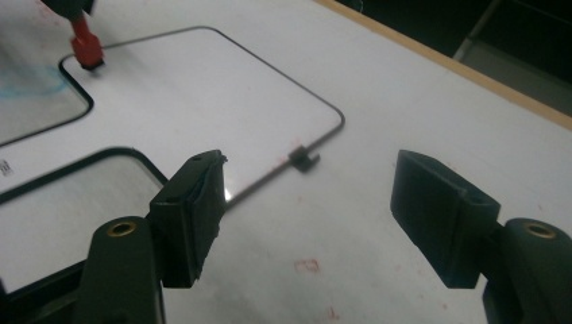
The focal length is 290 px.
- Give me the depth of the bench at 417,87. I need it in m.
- Around 0.335 m.
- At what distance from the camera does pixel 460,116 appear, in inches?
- 12.2 in.
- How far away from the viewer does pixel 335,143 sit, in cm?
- It's about 24.1 cm away.
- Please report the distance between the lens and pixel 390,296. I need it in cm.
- The depth is 16.4 cm.
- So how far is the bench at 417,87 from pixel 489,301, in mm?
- I'd say 312 mm.
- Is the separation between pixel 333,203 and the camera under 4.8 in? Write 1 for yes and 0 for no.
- 0
